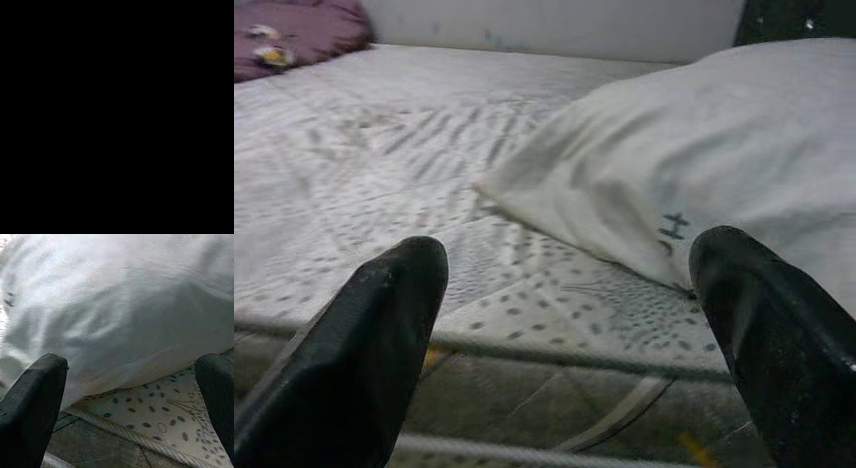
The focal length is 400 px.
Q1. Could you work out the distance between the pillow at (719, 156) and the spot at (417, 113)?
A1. 57.6cm

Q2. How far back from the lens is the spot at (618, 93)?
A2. 35.2cm

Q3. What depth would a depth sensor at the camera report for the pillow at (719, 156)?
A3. 26.7cm

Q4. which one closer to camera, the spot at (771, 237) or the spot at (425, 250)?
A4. the spot at (425, 250)

